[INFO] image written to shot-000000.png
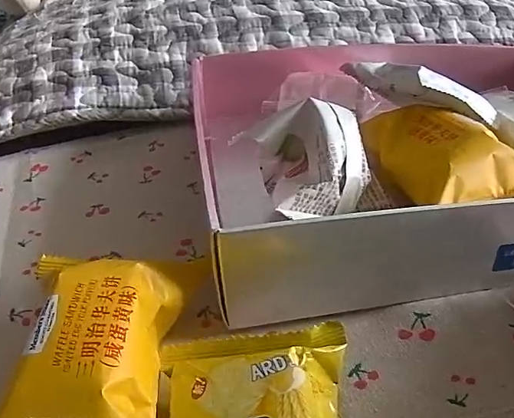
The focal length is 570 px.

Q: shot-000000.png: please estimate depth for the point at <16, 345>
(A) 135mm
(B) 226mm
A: (B) 226mm
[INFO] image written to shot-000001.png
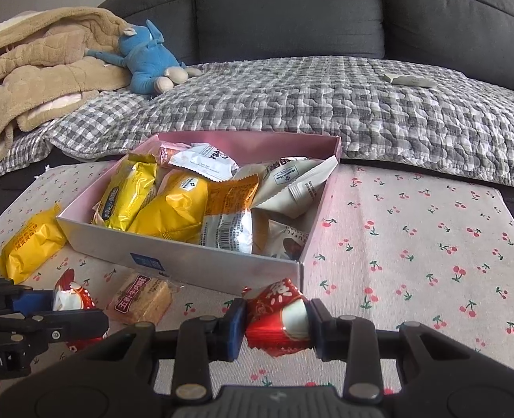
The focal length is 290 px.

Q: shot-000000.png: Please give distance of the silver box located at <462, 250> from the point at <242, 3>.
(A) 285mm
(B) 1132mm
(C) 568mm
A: (A) 285mm
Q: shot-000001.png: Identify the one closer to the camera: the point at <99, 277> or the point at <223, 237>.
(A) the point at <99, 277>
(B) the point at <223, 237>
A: (B) the point at <223, 237>
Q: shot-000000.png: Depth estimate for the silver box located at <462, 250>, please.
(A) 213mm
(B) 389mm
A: (A) 213mm
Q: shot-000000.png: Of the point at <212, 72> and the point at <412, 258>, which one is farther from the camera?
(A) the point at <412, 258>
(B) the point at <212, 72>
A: (B) the point at <212, 72>
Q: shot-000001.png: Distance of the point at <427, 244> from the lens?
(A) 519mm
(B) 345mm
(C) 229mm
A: (C) 229mm
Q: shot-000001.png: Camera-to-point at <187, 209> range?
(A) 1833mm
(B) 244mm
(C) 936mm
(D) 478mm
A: (B) 244mm
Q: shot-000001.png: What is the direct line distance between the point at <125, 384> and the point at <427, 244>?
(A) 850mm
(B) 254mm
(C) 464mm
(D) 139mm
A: (B) 254mm
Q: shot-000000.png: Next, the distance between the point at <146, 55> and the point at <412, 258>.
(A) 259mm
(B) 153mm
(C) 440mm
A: (A) 259mm
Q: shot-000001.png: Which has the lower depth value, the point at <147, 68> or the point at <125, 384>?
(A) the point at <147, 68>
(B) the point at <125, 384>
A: (B) the point at <125, 384>
